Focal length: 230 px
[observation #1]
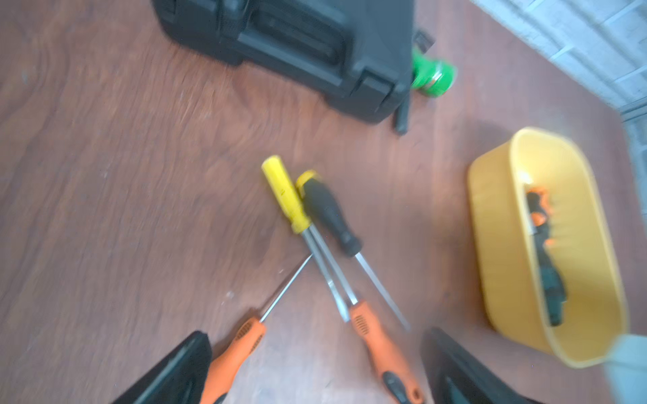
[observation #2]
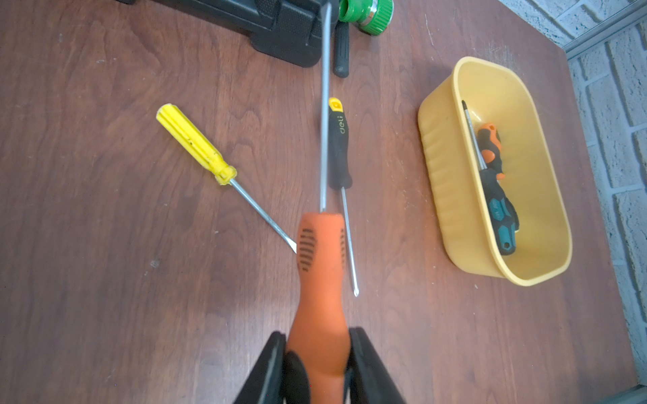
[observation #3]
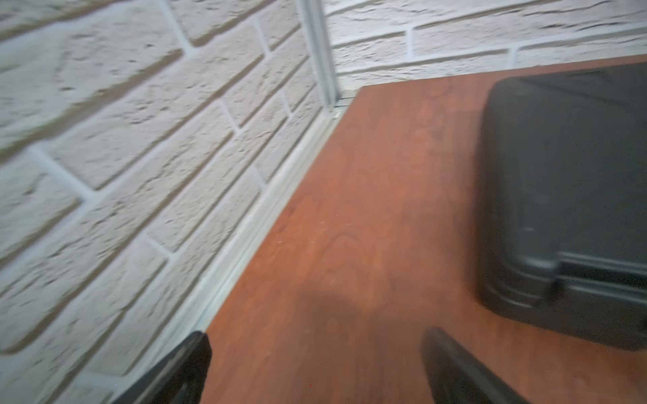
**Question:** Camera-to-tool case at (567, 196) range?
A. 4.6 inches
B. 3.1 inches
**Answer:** A

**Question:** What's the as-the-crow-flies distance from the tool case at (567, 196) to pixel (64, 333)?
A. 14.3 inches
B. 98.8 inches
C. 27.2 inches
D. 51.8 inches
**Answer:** A

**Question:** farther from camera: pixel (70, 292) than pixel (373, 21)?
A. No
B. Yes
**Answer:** A

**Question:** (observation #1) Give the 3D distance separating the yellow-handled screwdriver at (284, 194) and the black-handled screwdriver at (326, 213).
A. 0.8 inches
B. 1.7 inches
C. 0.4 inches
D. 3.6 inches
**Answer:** B

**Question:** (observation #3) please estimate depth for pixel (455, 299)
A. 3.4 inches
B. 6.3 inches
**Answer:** B

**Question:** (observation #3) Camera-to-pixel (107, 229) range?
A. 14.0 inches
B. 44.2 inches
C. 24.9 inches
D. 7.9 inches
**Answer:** D

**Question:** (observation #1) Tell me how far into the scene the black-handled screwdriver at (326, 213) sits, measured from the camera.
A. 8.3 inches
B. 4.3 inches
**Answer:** A

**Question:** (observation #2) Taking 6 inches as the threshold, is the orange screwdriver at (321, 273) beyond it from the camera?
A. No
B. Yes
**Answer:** A

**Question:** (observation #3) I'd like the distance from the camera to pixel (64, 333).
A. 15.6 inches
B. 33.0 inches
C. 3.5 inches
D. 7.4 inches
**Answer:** D

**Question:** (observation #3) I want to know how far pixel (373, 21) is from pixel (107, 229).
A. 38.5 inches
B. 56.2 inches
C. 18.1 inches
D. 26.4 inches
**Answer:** C

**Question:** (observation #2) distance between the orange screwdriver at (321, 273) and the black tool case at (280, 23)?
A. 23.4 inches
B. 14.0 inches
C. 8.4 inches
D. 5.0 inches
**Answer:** C

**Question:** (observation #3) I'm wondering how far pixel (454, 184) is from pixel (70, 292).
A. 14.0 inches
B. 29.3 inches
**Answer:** A

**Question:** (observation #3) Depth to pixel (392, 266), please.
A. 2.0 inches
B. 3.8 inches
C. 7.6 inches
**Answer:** C

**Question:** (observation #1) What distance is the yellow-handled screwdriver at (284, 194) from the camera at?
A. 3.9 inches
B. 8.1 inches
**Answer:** B

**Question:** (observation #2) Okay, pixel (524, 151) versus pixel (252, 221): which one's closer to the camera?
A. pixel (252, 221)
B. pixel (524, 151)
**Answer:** A

